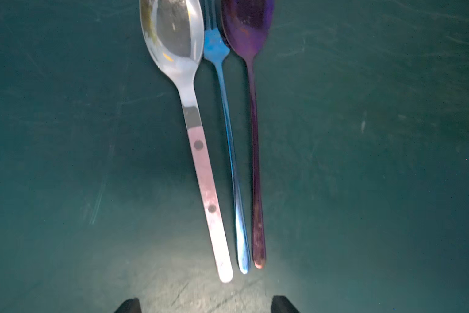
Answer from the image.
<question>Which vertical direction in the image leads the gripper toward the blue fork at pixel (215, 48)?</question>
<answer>Up</answer>
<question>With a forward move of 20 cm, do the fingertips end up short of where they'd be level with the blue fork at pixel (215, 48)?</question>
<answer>Nope</answer>
